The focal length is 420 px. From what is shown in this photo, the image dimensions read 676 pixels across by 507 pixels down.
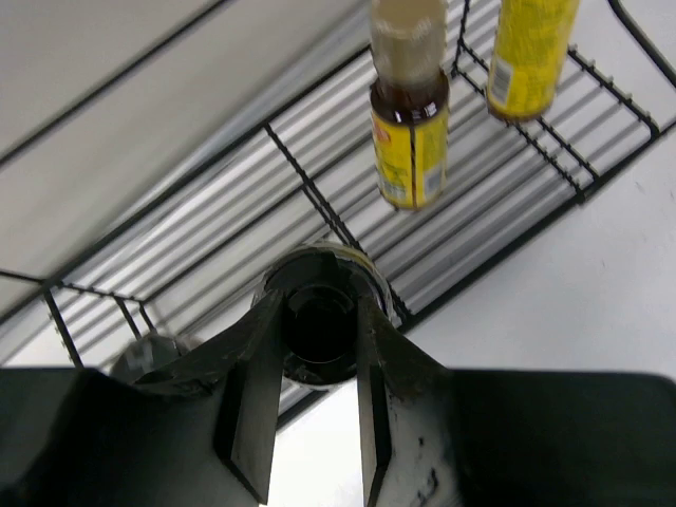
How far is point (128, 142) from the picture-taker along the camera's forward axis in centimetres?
42.6

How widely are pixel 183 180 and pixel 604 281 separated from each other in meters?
0.39

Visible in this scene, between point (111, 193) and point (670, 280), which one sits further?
point (111, 193)

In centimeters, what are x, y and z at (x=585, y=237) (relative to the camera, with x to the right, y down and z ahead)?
(24.1, -2.0, 40.0)

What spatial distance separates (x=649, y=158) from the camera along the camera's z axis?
16.06 inches

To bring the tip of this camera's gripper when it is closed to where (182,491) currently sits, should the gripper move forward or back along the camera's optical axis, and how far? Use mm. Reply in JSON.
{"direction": "back", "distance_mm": 89}

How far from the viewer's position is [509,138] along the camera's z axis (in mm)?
431

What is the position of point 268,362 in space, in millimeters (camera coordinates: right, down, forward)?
(-18, 28, 111)

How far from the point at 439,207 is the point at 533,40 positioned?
21.6 centimetres

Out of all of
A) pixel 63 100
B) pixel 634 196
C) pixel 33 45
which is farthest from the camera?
pixel 634 196

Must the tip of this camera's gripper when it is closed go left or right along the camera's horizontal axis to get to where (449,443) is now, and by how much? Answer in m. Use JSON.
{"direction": "right", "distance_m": 0.016}

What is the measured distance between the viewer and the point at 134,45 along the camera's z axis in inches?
13.54

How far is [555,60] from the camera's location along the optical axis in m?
0.23

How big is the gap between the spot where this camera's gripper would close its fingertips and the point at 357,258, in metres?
0.03

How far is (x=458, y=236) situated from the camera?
1.369 ft

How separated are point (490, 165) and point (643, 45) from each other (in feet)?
0.60

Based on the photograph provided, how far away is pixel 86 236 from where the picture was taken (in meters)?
0.49

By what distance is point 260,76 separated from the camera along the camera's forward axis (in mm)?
485

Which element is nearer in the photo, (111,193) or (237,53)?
(237,53)

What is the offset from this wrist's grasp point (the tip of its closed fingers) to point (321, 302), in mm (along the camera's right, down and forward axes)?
(1, -1, -9)

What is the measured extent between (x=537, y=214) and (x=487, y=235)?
0.05 metres

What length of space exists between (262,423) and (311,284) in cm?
5.8

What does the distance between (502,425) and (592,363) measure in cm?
41.7

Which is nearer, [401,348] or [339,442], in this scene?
[401,348]

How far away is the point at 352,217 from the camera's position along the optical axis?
43.8 centimetres

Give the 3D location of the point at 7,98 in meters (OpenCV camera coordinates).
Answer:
(-0.246, -0.118, 0.306)

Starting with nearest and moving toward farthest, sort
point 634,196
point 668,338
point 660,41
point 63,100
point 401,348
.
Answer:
point 401,348
point 63,100
point 668,338
point 634,196
point 660,41
